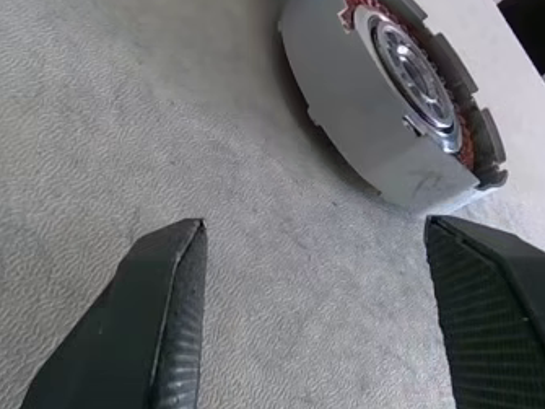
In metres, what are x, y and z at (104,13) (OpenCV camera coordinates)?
(-0.041, -0.047, 0.155)

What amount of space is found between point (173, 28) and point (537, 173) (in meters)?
0.286

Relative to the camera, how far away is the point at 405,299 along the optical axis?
0.195 m

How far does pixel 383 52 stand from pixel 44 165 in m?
0.119

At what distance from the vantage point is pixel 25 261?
105 millimetres

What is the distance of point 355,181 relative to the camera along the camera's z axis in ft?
0.682

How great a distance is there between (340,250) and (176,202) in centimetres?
5.9

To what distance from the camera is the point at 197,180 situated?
0.151 metres

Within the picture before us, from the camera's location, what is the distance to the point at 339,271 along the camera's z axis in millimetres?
176

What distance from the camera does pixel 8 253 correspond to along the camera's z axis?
0.338ft

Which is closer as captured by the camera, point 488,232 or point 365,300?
point 488,232

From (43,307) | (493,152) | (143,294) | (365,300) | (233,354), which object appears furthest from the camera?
(493,152)

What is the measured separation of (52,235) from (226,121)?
0.070 metres

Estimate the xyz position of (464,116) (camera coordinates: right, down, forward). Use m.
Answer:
(0.071, -0.033, 0.240)

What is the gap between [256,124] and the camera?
0.591 ft

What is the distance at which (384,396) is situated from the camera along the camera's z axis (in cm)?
16.4

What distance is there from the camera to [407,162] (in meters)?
0.188

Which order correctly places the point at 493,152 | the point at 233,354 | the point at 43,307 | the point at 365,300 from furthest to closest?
the point at 493,152 → the point at 365,300 → the point at 233,354 → the point at 43,307

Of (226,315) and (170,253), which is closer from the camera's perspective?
(170,253)

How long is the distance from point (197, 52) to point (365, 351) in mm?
92

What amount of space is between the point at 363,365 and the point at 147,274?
0.305 ft

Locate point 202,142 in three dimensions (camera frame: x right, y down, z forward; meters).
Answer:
(-0.018, -0.016, 0.160)

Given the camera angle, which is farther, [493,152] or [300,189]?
[493,152]
